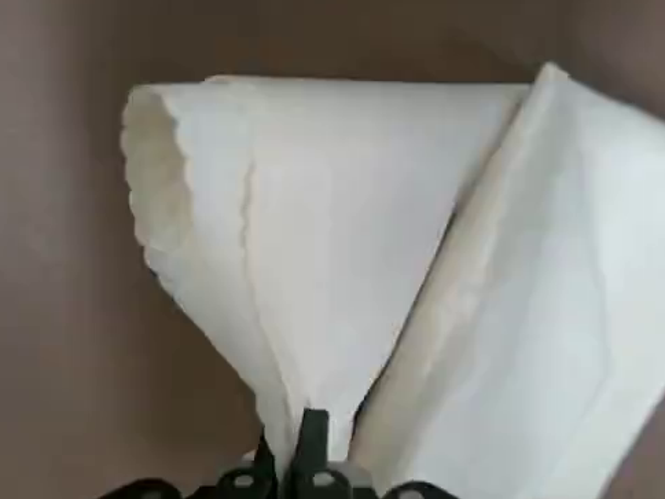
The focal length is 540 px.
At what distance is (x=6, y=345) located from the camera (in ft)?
0.842

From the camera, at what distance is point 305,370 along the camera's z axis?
162 mm

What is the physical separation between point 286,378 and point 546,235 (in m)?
0.157

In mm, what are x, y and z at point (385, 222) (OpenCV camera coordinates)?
(21, -11, 217)

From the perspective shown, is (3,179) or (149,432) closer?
(3,179)

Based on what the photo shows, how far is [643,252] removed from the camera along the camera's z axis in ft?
0.892

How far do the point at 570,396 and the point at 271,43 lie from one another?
224 mm

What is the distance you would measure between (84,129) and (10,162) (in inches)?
1.37

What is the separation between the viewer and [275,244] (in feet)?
0.584

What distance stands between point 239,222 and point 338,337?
0.058 meters

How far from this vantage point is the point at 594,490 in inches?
11.30

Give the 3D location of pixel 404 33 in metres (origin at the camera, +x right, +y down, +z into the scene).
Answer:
(0.031, -0.094, 0.235)

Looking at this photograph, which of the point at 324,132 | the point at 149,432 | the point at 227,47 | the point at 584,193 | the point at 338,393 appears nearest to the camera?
the point at 338,393

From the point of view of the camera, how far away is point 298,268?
0.185m

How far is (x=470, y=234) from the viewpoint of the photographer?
0.780 ft

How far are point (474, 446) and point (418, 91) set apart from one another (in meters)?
0.168

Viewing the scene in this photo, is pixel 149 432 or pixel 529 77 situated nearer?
pixel 529 77

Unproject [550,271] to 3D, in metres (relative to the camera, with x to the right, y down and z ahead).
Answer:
(0.105, 0.011, 0.256)

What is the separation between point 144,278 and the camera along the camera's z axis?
0.257 meters

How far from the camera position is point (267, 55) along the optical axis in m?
0.228

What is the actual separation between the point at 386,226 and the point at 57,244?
0.150 meters

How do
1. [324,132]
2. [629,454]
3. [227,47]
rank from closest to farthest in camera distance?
[324,132] < [227,47] < [629,454]

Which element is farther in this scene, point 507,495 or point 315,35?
point 507,495
